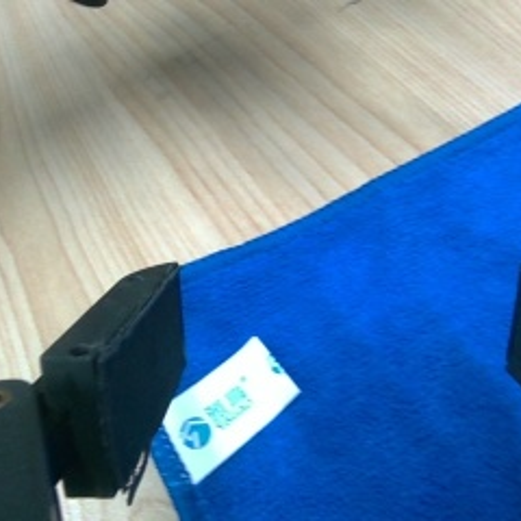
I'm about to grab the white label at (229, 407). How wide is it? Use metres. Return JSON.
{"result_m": 0.021}
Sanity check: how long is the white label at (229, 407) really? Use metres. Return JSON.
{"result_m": 0.034}
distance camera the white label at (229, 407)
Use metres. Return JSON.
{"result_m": 0.131}
